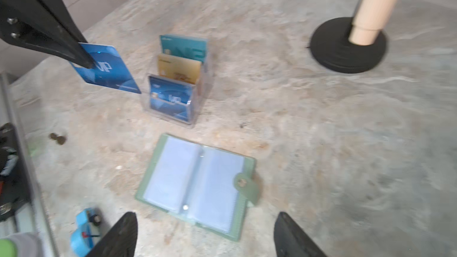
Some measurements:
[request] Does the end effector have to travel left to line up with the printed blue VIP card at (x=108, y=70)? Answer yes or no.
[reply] yes
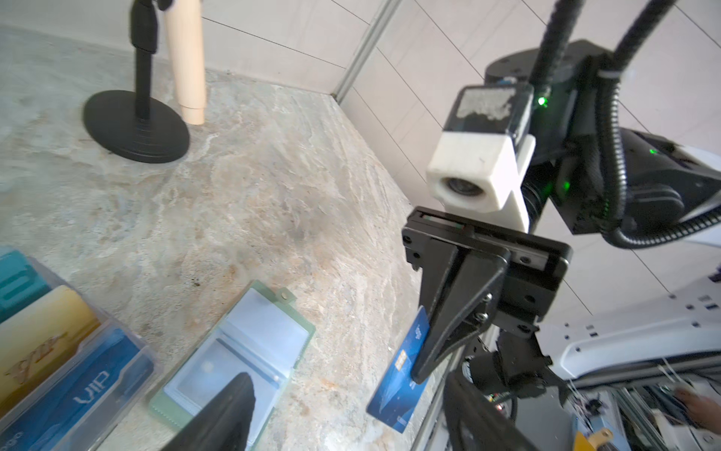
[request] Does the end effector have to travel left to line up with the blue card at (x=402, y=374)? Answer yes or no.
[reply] no
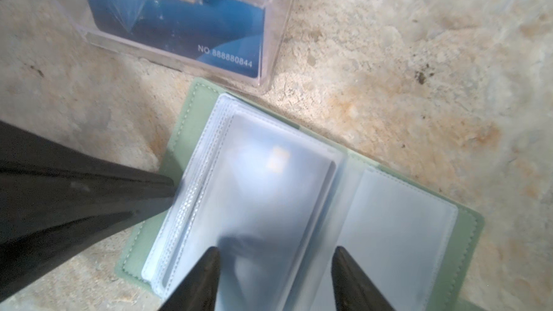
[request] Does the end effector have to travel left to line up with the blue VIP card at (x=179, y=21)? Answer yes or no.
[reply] yes
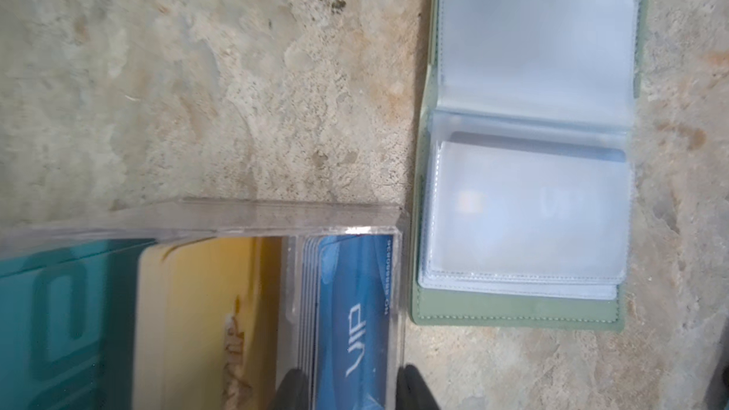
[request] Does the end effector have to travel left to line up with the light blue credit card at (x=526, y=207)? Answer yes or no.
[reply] no
